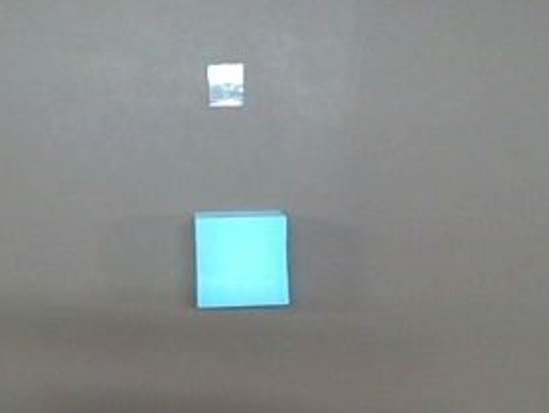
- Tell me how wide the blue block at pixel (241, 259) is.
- 6.4cm
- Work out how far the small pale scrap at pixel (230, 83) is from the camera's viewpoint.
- 56.2cm
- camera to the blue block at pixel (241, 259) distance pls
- 51.8cm
